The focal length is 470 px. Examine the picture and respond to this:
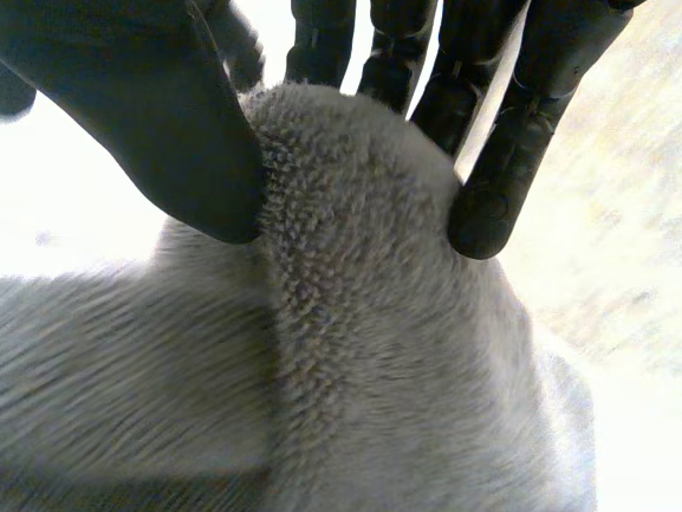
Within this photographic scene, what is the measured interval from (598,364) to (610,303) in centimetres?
7.5

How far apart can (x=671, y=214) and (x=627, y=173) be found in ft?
0.242

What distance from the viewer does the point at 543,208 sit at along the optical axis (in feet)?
2.130

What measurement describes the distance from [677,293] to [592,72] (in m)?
0.311

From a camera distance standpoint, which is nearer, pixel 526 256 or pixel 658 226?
pixel 658 226

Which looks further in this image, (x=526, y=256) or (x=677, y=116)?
(x=526, y=256)

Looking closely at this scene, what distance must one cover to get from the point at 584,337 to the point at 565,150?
252 millimetres

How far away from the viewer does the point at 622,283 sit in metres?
0.558

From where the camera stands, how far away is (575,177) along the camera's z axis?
2.039 ft

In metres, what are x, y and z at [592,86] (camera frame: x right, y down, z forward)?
(0.338, -0.227, 0.621)

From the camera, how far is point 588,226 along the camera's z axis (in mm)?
598

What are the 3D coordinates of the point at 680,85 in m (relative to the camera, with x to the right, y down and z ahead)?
(0.397, -0.200, 0.542)

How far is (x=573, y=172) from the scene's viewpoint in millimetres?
623

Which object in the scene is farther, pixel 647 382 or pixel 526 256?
pixel 526 256

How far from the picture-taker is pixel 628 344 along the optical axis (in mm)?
542

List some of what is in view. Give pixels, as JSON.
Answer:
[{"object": "towel", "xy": [361, 355]}]

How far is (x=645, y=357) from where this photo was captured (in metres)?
0.527

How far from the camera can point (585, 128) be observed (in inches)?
24.37
